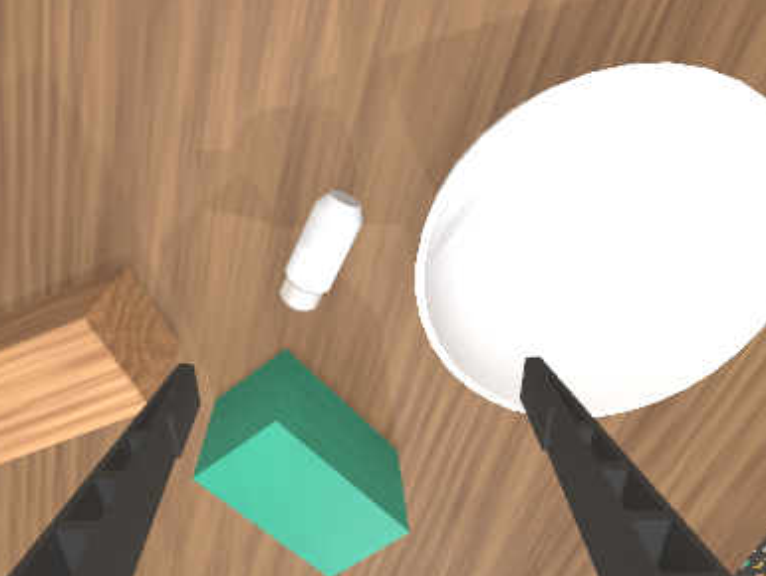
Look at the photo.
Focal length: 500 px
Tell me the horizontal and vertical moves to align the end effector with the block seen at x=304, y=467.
left by 2.3 centimetres and down by 9.5 centimetres
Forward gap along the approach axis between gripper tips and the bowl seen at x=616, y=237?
roughly 10.4 centimetres
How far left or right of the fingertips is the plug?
left by 1.5 centimetres
